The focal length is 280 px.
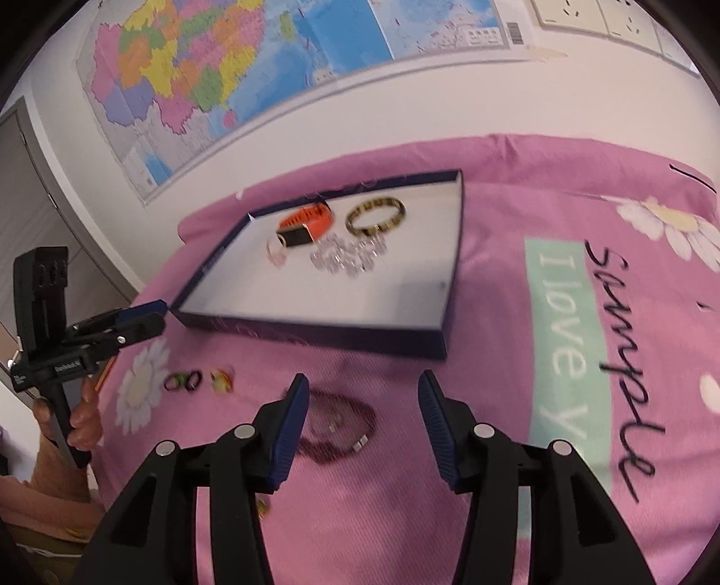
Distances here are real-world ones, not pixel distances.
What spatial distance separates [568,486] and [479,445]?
3.1cm

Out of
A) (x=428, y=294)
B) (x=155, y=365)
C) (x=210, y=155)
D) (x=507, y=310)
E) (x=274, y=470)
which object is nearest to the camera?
(x=274, y=470)

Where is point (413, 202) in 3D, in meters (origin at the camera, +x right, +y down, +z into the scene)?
(0.053, -0.111, 0.264)

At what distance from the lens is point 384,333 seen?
0.472 feet

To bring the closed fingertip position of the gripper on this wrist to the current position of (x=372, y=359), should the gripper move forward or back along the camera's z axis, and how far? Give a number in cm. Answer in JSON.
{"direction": "forward", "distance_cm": 3.8}

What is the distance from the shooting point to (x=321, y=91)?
27.0 centimetres

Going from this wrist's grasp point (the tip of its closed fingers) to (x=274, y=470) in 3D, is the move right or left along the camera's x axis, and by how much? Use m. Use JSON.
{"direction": "left", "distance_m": 0.026}

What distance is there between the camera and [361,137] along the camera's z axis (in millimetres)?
313

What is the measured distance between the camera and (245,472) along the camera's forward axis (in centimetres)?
6.0

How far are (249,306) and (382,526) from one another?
0.221 meters

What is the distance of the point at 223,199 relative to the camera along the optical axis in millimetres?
469

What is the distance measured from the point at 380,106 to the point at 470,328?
28.8 cm

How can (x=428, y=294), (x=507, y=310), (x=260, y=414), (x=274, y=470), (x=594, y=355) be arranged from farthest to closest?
1. (x=428, y=294)
2. (x=507, y=310)
3. (x=594, y=355)
4. (x=260, y=414)
5. (x=274, y=470)

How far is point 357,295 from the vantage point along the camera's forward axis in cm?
20.8

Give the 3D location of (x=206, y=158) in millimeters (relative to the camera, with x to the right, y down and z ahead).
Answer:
(-299, -294, 409)

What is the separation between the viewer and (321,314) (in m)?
0.209

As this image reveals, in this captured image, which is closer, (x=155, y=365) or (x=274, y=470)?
(x=274, y=470)

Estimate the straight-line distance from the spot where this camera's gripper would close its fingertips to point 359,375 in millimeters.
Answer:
34

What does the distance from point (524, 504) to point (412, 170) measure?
33.8cm

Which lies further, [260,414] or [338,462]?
[338,462]

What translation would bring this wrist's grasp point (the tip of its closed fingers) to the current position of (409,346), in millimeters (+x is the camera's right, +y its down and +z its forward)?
(25, -18, 18)

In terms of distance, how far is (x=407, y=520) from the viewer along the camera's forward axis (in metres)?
0.100

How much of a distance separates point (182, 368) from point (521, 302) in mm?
300

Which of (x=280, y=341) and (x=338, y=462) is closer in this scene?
(x=338, y=462)

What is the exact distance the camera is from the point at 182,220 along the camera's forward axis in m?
0.553

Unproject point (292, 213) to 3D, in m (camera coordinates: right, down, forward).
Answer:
(-0.089, -0.126, 0.332)

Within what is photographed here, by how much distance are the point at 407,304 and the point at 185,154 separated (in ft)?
1.804
